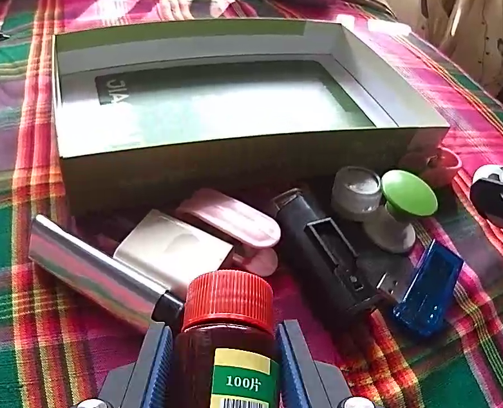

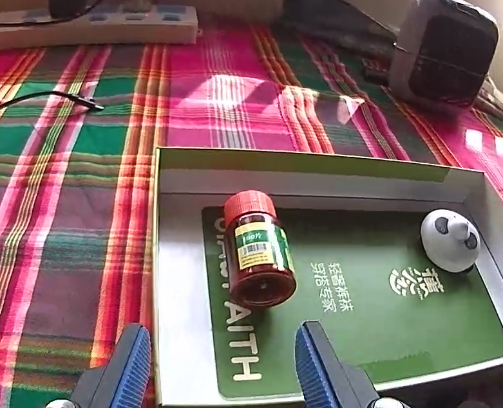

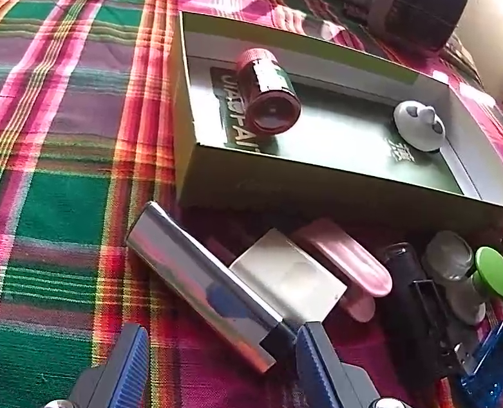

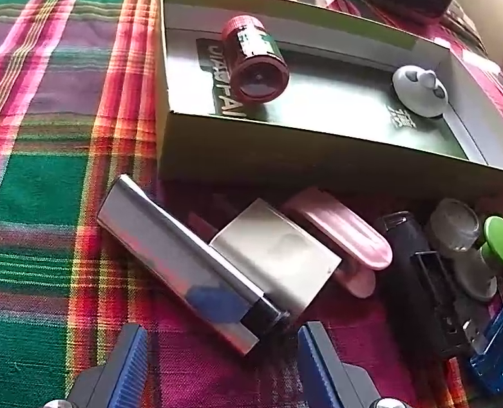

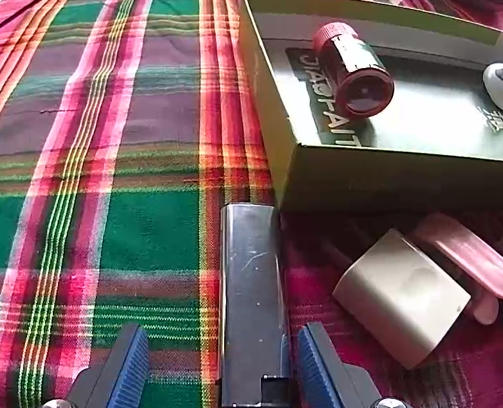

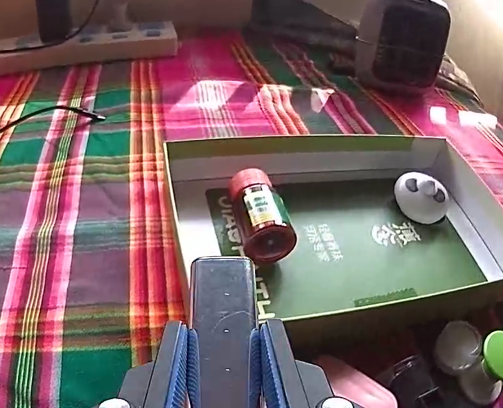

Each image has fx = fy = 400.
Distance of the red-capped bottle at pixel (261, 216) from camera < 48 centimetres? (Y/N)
Y
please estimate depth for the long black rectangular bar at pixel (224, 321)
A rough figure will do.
12 centimetres
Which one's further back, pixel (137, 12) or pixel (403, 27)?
Pixel (137, 12)
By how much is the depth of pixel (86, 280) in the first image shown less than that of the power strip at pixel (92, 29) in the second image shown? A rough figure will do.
24 centimetres
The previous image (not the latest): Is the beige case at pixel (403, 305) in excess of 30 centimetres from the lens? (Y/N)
N
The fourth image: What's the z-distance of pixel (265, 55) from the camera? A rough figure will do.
19 centimetres
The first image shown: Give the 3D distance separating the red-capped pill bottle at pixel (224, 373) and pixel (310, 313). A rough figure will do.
8 centimetres
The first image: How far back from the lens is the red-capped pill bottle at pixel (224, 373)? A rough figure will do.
9 centimetres
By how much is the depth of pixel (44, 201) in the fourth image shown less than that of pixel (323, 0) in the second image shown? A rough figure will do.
34 centimetres
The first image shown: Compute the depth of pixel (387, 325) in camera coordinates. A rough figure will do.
17 centimetres
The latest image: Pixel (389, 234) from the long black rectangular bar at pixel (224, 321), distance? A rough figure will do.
18 centimetres
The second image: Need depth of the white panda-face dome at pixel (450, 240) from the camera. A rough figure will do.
23 centimetres
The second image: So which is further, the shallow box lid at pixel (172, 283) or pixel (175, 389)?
The shallow box lid at pixel (172, 283)
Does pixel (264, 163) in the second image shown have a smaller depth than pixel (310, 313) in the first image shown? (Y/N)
N
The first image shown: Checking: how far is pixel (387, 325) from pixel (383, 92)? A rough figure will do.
20 centimetres
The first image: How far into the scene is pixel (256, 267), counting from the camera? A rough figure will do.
17 centimetres
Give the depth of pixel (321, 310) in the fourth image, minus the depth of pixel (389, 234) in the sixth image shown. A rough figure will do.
-12 centimetres
